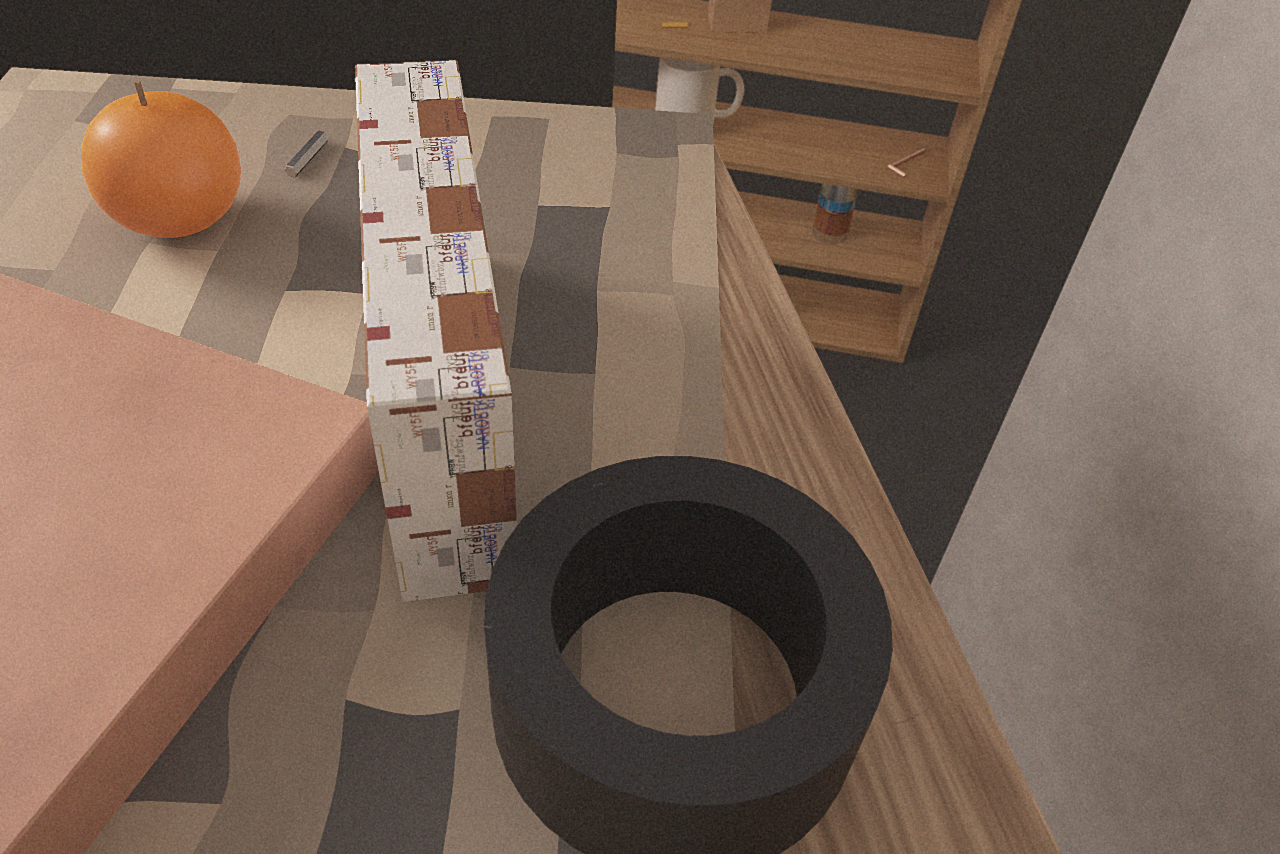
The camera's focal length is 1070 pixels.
Question: Checking: how far is pixel (508, 445) from my camera right now?
a: 17.1 cm b: 30.1 cm
Answer: b

Question: What is the distance between pixel (508, 445) and pixel (1173, 664), measured point to point?
a: 52.0 cm b: 31.0 cm
Answer: a

Question: How far does the box at (432, 332) lie from the point of view of this shot?
a: 112.2 cm b: 58.0 cm c: 15.5 cm d: 30.0 cm
Answer: d

Question: I want to know how far pixel (1158, 791) is from the camera.
a: 119.0 cm b: 38.8 cm c: 67.9 cm d: 208.4 cm
Answer: c

Question: Measure how much further back pixel (1173, 664) is relative to pixel (431, 401).
a: 36.7 cm b: 76.0 cm c: 8.6 cm d: 17.7 cm
Answer: a

Question: Distance of pixel (181, 163) from the lens?
a: 21.7 cm b: 43.0 cm c: 11.0 cm
Answer: b

